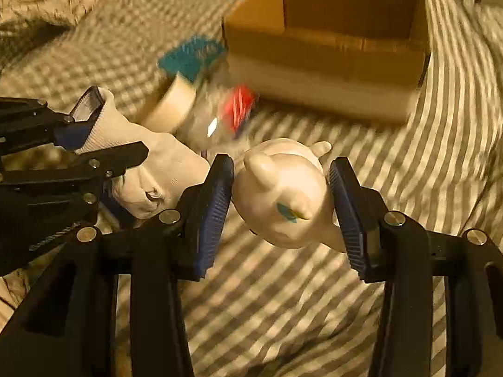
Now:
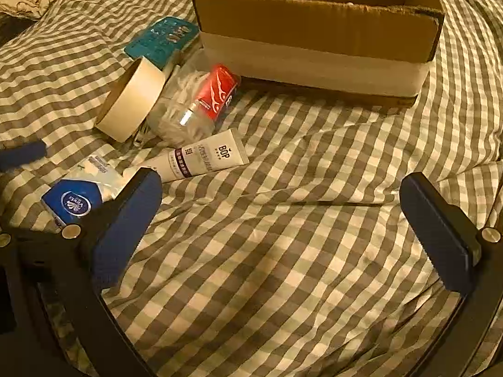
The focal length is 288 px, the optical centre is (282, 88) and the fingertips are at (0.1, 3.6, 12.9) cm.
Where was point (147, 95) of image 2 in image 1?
[181, 107]
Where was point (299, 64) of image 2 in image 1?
[308, 87]
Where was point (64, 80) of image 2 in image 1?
[105, 87]
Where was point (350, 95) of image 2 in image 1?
[350, 115]
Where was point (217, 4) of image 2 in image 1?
[242, 34]
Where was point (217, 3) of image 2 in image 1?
[242, 33]
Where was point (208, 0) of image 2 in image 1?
[235, 30]
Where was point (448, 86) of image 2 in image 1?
[441, 110]
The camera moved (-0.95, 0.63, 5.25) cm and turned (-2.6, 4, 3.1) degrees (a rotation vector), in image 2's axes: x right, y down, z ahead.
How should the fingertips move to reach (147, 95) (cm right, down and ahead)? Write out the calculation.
Same point in image 1: (181, 107)
Lens distortion: too large to triangulate
Depth ≈ 23.2 cm
Right of the camera ≈ -11.8 cm
Down from the camera ≈ 0.6 cm
Offset = (right, down, depth) - fingertips = (-11.8, 0.6, 23.2) - (0.1, 3.6, 12.9) = (-11.9, -3.0, 10.3) cm
Is that point where the fingertips would close? no
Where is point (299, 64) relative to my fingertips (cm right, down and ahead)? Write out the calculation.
Same point in image 1: (308, 87)
Lens distortion: small
Without the rotation = (308, 87) rotated by (2.6, -4, -3.1) degrees = (287, 73)
Parallax in x = 287 - 299 = -12 px
Pixels from centre = 287 - 282 = 5 px
Depth = (focal length × move right - pixels from centre × move ahead) / parallax = (288 × (-0.95) - 5 × 5.25) / (-12) = (-273.6 - 26.25) / (-12) = -299.85 / (-12) = 25.0 cm
Right of the camera = (x - centre x) × depth / focal length = (299 - 282) × 25.0 / 288 = 1.5 cm
Down from the camera = (y - centre y) × depth / focal length = (64 - 88) × 25.0 / 288 = -2.1 cm
Offset = (right, down, depth) - fingertips = (1.5, -2.1, 25.0) - (0.1, 3.6, 12.9) = (1.4, -5.7, 12.1) cm
Is that point where the fingertips would close? no
